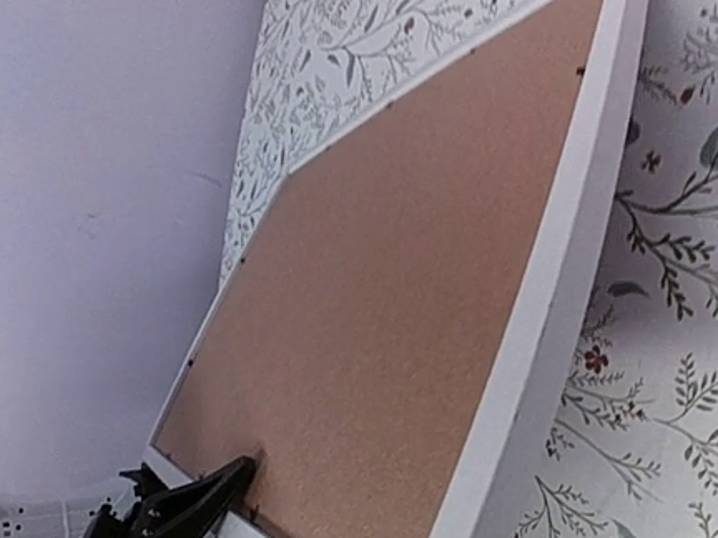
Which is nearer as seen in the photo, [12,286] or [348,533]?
[348,533]

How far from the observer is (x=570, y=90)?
0.197 m

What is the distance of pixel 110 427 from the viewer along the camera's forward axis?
816 mm

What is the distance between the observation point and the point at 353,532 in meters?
0.177

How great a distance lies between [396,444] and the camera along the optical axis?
7.12 inches

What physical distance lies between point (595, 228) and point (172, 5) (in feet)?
2.799

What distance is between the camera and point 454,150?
254 mm

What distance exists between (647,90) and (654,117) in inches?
0.61

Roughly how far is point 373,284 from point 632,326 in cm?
12.5

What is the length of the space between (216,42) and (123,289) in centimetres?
41.7

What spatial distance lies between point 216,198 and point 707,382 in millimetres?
786

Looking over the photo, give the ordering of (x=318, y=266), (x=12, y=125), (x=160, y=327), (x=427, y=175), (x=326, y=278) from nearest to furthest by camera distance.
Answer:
(x=427, y=175) < (x=326, y=278) < (x=318, y=266) < (x=12, y=125) < (x=160, y=327)

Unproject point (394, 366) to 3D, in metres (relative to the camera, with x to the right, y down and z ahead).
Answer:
(0.013, 0.036, 0.206)

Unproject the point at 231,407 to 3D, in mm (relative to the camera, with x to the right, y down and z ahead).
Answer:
(-79, 85, 337)

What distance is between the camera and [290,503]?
8.71 inches

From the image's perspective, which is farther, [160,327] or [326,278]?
[160,327]

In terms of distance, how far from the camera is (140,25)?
79.0 cm

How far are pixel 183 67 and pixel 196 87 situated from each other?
0.039 m

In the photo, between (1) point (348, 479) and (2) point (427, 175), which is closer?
(1) point (348, 479)

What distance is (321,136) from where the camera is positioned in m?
0.571

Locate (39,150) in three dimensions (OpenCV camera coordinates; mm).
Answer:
(-472, -177, 736)

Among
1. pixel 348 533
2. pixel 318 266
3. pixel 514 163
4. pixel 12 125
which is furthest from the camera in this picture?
pixel 12 125

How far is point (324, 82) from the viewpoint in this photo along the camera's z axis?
581 millimetres
